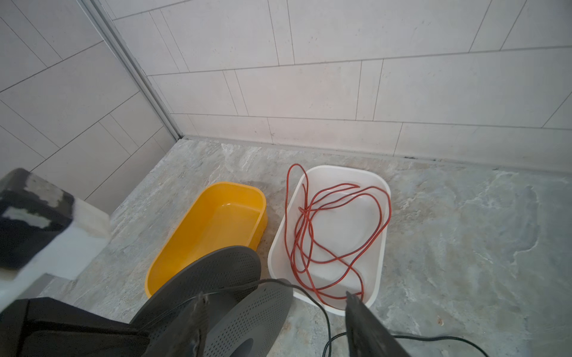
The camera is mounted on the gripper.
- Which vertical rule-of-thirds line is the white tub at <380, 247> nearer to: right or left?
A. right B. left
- A
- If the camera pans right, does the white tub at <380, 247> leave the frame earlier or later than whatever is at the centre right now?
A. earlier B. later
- B
